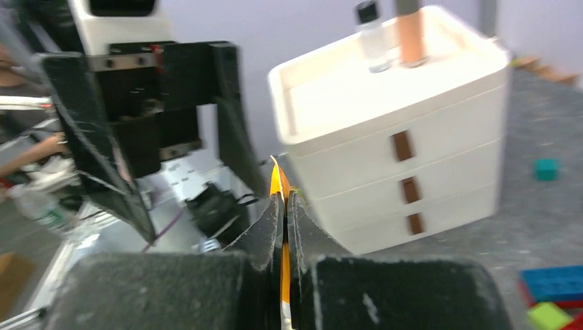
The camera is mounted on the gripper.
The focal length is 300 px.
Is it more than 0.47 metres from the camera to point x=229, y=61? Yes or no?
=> No
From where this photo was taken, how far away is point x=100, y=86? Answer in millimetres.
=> About 202 millimetres
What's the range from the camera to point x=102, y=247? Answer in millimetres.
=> About 771 millimetres
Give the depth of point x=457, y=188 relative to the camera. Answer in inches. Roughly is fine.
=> About 16 inches
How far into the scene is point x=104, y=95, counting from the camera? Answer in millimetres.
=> About 207 millimetres
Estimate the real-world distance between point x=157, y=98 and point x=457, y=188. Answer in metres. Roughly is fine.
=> About 0.39 metres
